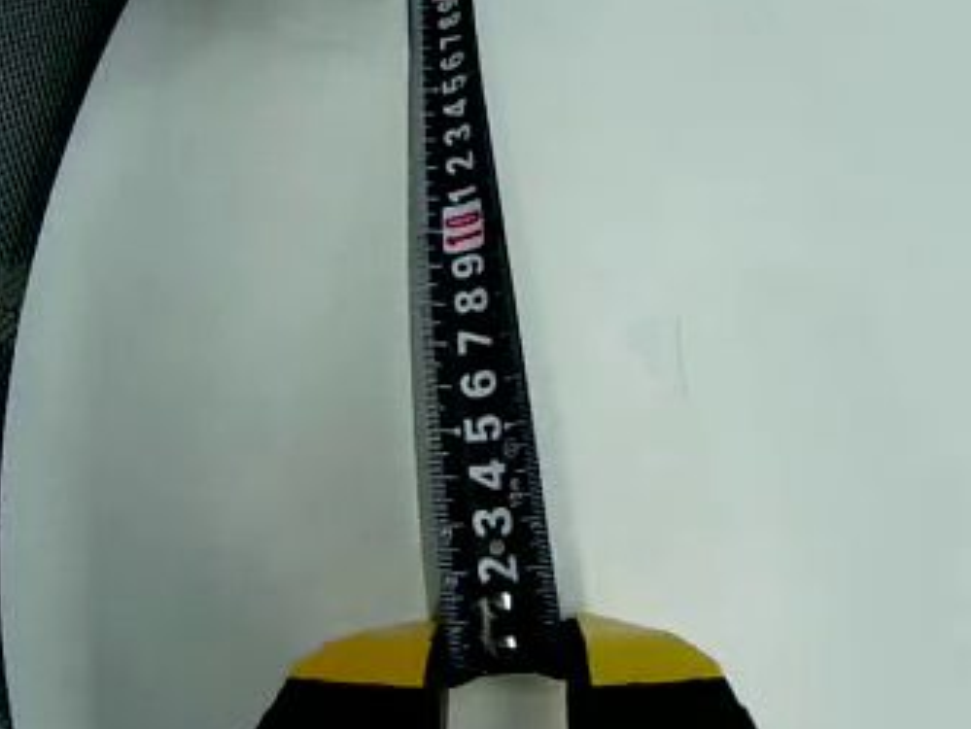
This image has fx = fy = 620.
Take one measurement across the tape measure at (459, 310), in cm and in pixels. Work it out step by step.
True size ≈ 2.3 cm
Edges: (416, 317), (514, 303)
Size in pixels = √((514 - 416)² + (317 - 303)²) = 99 px
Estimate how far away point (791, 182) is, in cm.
16.0
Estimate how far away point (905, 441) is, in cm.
13.2
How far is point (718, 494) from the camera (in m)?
0.131
